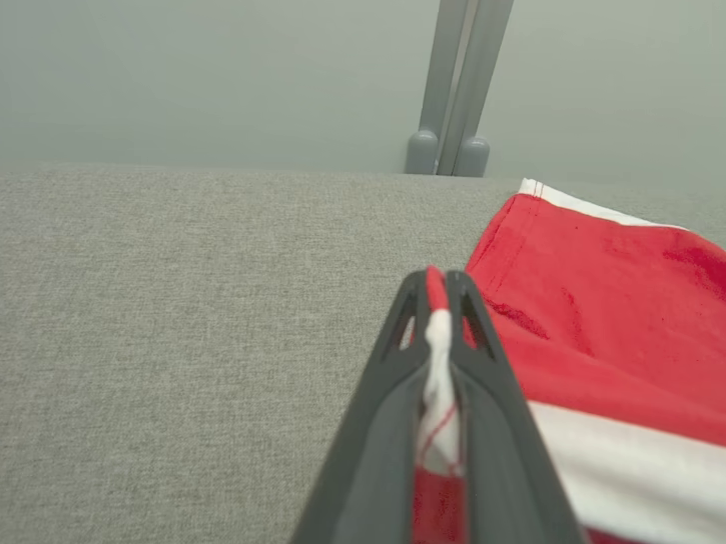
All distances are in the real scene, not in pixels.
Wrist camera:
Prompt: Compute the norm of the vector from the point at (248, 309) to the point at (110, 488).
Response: 8.9 centimeters

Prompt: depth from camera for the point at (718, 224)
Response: 33.6 centimeters

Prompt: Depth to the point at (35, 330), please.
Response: 22.5 centimeters

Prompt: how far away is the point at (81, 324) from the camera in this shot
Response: 22.8 centimeters

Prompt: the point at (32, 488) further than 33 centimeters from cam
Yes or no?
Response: no

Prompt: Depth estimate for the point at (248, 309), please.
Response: 23.9 centimeters

